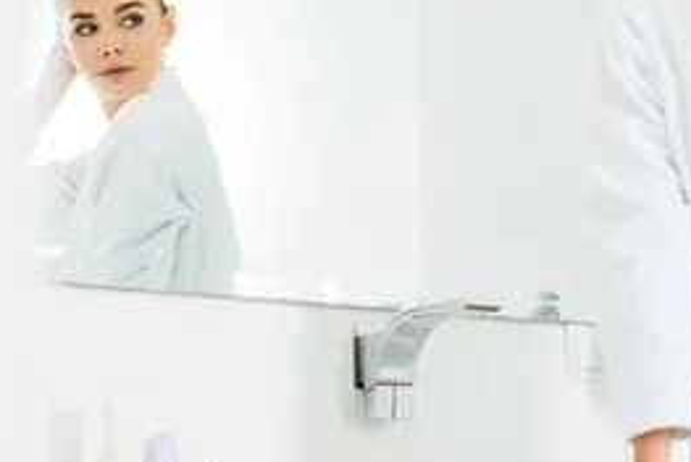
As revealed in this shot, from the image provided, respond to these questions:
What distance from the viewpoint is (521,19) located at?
2.26 metres

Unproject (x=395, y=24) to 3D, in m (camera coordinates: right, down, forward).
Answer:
(0.06, -0.27, 2.06)

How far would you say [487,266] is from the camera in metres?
2.15

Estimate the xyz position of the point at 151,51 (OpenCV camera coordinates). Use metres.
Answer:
(-0.22, -0.20, 1.83)

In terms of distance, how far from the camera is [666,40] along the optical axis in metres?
1.85

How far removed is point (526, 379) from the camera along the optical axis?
2.17m

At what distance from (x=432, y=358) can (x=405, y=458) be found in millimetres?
134

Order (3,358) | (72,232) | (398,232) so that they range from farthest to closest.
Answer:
(398,232) > (72,232) > (3,358)

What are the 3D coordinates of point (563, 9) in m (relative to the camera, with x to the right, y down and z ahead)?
(0.32, -0.32, 2.32)

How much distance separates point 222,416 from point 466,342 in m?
0.41

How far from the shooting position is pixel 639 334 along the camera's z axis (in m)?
1.71

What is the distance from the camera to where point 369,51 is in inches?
79.5

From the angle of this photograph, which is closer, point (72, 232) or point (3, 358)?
point (3, 358)

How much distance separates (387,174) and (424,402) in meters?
0.29

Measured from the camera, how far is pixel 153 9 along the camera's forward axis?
71.8 inches

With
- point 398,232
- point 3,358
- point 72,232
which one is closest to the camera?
point 3,358

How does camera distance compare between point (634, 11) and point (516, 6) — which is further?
point (516, 6)

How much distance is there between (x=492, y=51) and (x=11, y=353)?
1.96 meters

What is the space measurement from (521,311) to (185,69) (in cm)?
61

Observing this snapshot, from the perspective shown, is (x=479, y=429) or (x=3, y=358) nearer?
(x=3, y=358)

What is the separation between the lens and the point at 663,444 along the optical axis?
1.69m

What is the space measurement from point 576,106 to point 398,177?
15.6 inches

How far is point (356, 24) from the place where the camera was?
6.58 ft
